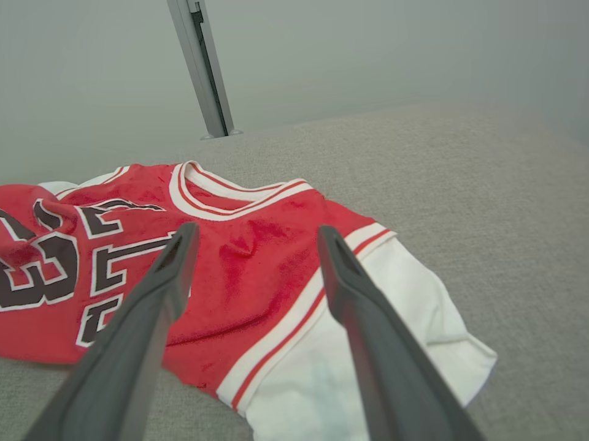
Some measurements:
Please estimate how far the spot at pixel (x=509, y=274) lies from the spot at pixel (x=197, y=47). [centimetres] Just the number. 63.3
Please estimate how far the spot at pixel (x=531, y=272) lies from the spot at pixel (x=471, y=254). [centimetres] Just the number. 3.4
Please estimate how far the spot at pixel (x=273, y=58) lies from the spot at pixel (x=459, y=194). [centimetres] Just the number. 49.5
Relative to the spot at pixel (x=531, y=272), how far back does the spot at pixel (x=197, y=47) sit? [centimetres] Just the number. 38.1
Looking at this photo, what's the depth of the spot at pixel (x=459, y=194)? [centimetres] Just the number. 25.7
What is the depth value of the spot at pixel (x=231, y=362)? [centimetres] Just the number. 15.7
